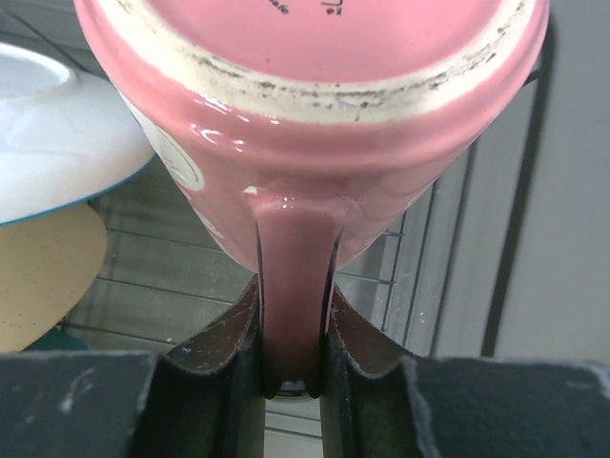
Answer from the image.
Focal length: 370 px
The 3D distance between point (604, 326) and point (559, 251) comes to 0.061 meters.
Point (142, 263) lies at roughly 0.245 meters from the camera.
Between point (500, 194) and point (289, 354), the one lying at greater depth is point (500, 194).
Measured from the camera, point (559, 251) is 0.255 meters away.
